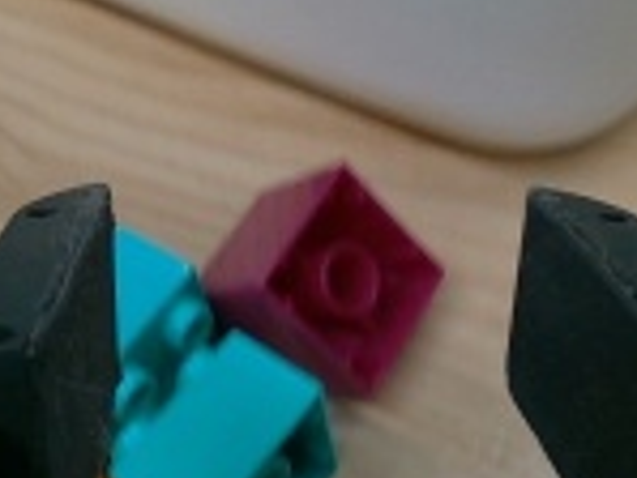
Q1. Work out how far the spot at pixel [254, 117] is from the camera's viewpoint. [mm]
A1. 227 millimeters

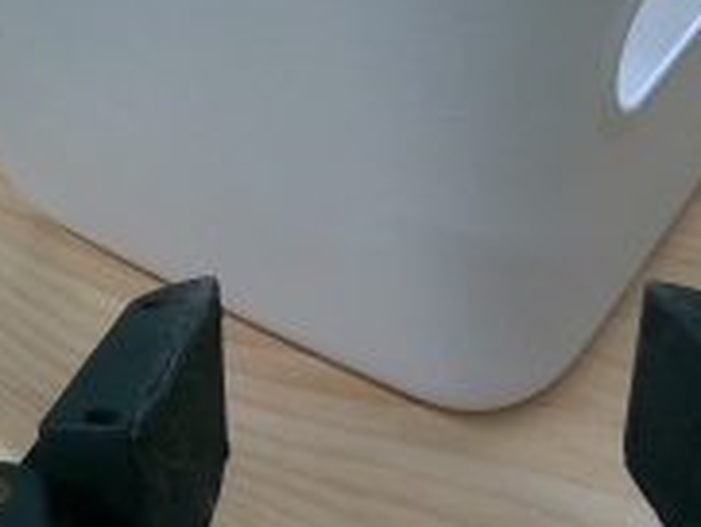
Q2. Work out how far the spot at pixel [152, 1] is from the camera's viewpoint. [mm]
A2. 177 millimeters

